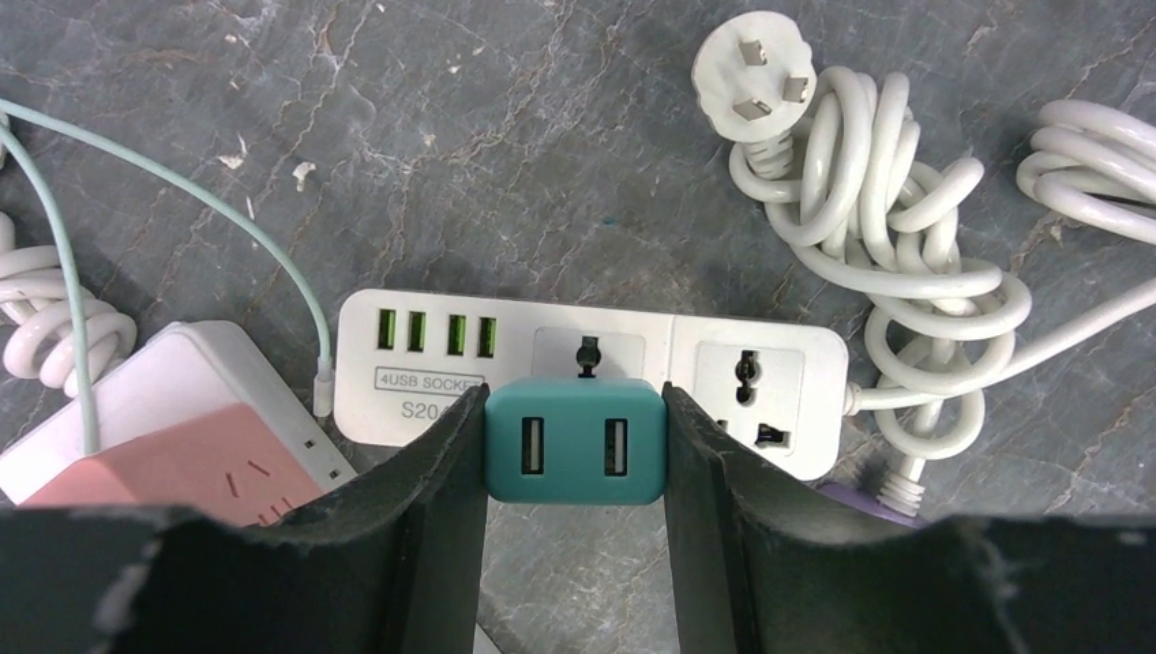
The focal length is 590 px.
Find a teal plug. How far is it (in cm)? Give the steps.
Location: (573, 462)
Edges: (575, 379), (575, 504)
Size in pixels = 504 - 379 = 125 px
Real size ≈ 2.7 cm
Distance from the camera = focal length · real size / size in pixels = 590 · 2.7 / 125 = 12.7 cm
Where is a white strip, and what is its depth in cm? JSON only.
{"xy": [438, 348], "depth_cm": 18.2}
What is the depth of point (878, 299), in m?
0.193
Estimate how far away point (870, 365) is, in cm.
21.8
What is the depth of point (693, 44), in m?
0.211
